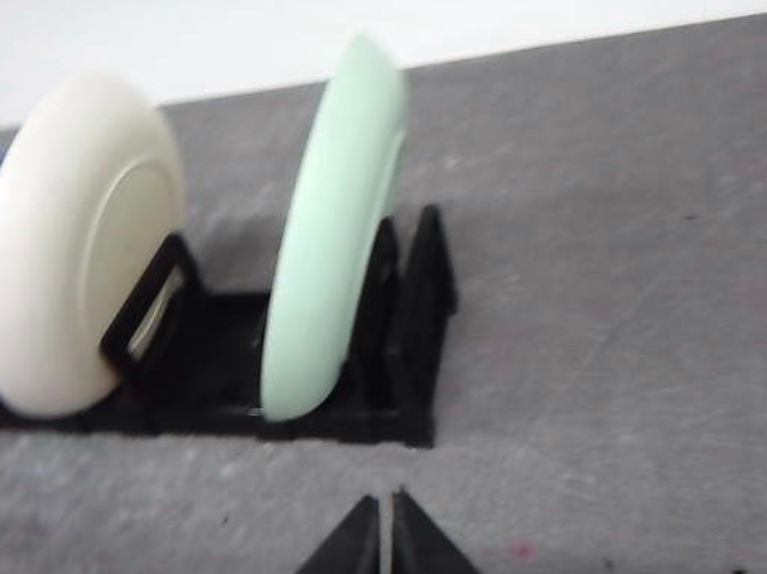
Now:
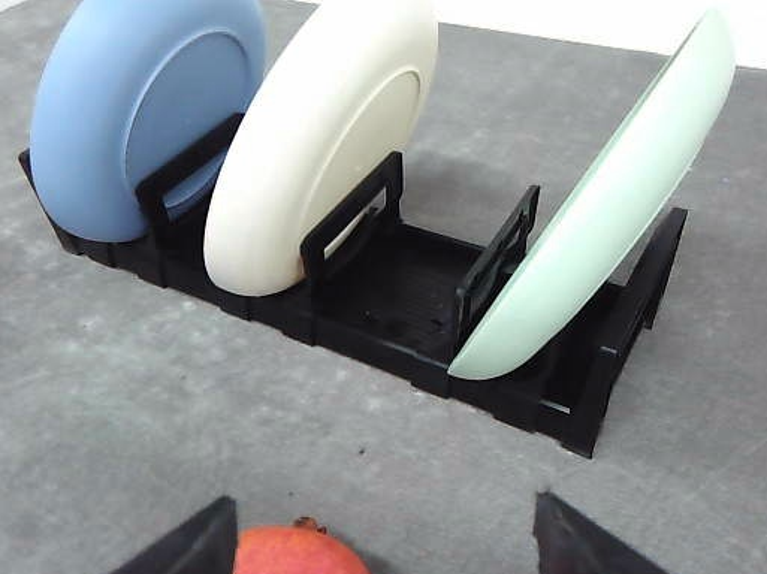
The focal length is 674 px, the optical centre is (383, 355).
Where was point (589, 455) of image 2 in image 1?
[431, 444]
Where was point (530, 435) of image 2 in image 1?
[375, 447]
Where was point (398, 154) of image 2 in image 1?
[175, 236]
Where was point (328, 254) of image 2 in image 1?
[141, 347]
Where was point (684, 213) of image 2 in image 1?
[433, 208]
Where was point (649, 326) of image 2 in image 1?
[454, 311]
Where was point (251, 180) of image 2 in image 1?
[14, 308]
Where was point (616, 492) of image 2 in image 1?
[460, 470]
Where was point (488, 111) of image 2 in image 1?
[271, 164]
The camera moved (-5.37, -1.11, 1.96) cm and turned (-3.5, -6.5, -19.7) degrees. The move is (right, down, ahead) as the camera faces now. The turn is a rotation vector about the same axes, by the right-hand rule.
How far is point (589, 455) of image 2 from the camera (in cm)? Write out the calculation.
Match in image 1: (431, 444)
Lens distortion: small
Without the rotation = (431, 444) rotated by (3.5, 6.5, 19.7) degrees = (481, 428)
Shift in x = 481 - 589 = -108 px
Pixels from centre = 481 - 383 = 98 px
Depth = (focal length * move right - pixels from centre * move ahead) / shift = (674 * (-5.37) - 98 * 1.96) / (-108) = (-3619.38 - 192.08) / (-108) = -3811.46 / (-108) = 35.3 cm
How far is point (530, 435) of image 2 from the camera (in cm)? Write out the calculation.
Match in image 1: (375, 447)
Lens distortion: small
Without the rotation = (375, 447) rotated by (3.5, 6.5, 19.7) degrees = (426, 411)
Shift in x = 426 - 530 = -104 px
Pixels from centre = 426 - 383 = 43 px
Depth = (focal length * move right - pixels from centre * move ahead) / shift = (674 * (-5.37) - 43 * 1.96) / (-104) = (-3619.38 - 84.28) / (-104) = -3703.66 / (-104) = 35.6 cm
